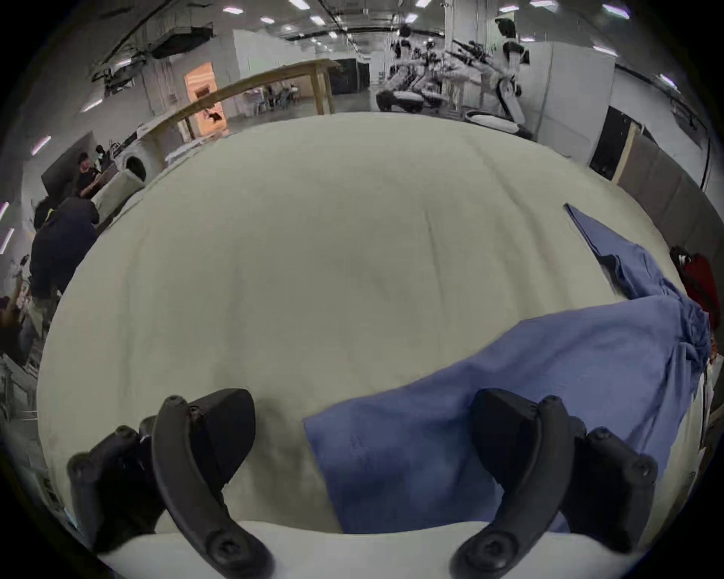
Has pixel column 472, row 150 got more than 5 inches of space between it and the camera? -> yes
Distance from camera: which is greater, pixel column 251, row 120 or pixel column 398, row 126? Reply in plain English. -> Pixel column 251, row 120 is farther.
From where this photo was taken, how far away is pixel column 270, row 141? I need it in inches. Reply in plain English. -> Maybe 14.1 inches.
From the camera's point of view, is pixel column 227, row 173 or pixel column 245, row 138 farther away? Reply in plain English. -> Pixel column 245, row 138 lies farther out.
